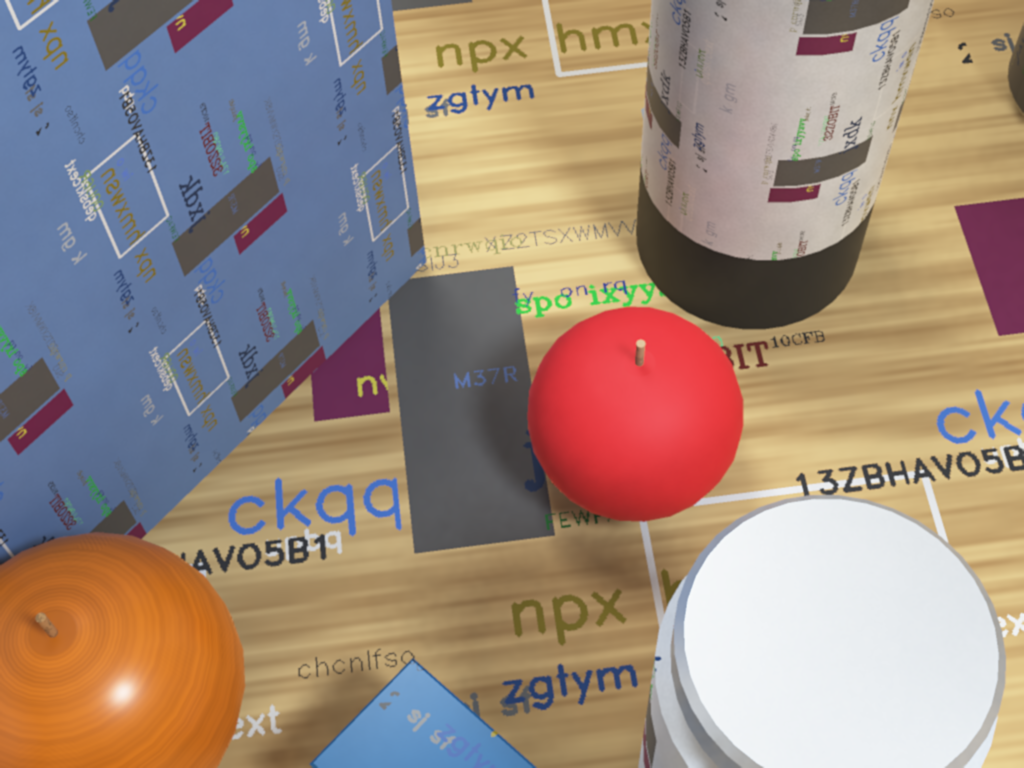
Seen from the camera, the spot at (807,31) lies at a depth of 15 inches.
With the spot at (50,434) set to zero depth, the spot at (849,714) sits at -4 inches.
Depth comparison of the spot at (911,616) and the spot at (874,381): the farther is the spot at (874,381).
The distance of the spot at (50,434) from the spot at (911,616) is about 9 inches.
